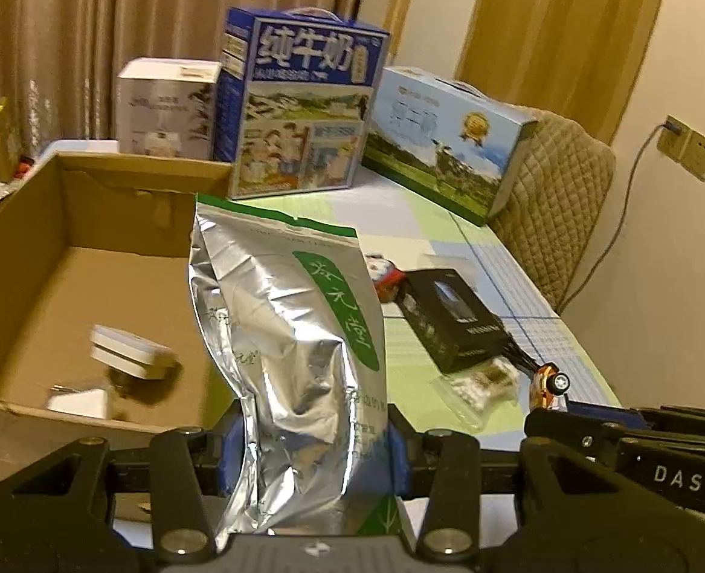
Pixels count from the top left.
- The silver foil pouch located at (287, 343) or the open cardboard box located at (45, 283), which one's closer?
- the silver foil pouch
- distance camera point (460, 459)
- 8.8 centimeters
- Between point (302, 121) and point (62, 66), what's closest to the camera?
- point (302, 121)
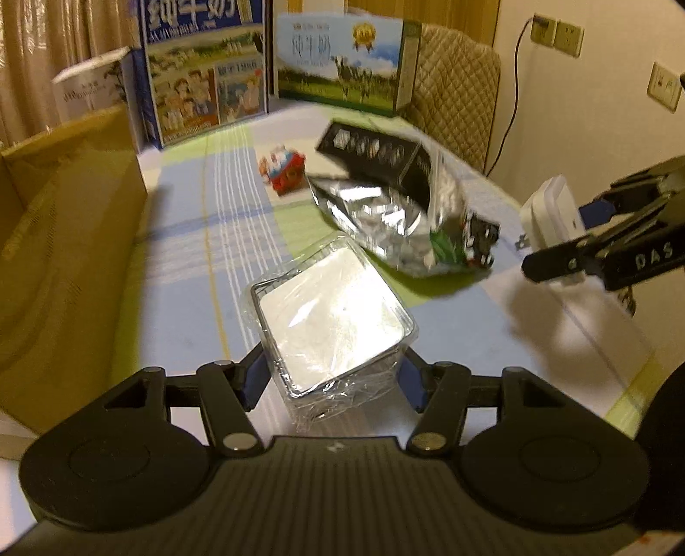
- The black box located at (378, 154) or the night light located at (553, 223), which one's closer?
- the night light
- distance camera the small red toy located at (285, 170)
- 34.5 centimeters
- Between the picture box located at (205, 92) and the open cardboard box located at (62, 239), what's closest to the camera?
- the open cardboard box
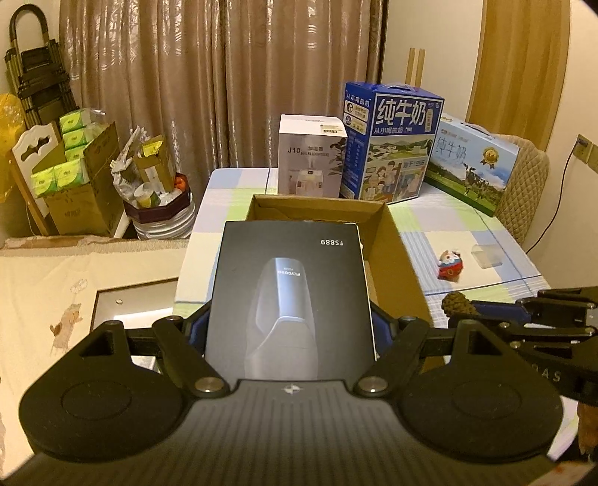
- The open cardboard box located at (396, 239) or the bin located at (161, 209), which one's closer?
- the open cardboard box
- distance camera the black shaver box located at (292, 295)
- 12.7 centimeters
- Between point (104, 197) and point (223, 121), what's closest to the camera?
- point (104, 197)
